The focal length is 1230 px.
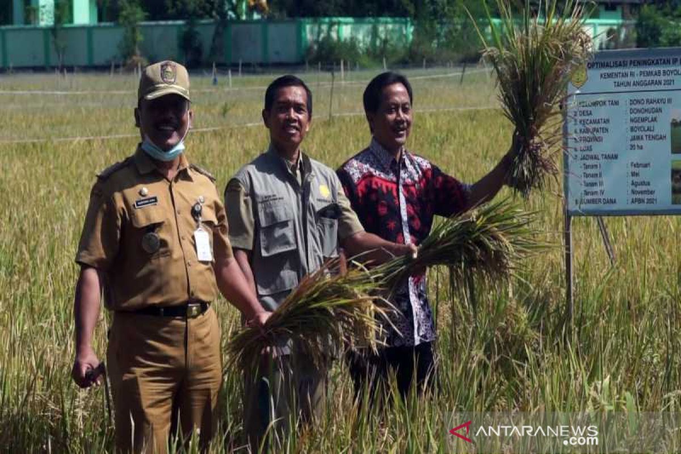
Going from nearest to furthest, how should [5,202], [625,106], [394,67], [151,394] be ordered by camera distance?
[151,394] < [625,106] < [5,202] < [394,67]

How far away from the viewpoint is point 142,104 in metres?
4.12

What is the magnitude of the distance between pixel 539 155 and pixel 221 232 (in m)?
1.46

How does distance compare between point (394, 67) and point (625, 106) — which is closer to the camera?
point (625, 106)

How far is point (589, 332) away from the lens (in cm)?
566

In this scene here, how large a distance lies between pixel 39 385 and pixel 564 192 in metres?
2.69

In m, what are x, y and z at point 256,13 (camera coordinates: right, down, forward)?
(-4.03, -10.29, 59.19)

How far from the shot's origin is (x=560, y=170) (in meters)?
5.31

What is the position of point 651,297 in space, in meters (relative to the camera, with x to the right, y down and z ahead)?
(1.59, 0.36, 6.26)

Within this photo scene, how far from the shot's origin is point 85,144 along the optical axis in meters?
15.7

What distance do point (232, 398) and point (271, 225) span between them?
736 mm

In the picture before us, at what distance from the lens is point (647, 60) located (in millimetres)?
6047

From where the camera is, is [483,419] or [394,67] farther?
[394,67]

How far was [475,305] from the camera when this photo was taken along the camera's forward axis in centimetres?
471

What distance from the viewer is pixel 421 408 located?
14.8 feet

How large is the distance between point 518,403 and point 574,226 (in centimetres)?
430

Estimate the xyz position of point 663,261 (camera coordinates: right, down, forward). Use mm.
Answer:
(1881, 200, 7164)

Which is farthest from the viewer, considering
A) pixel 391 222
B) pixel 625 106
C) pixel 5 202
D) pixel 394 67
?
pixel 394 67

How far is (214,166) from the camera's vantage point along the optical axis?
43.0 feet

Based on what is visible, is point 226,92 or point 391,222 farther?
point 226,92

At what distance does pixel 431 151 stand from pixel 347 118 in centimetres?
536

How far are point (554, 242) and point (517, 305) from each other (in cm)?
89

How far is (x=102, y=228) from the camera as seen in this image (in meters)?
3.98
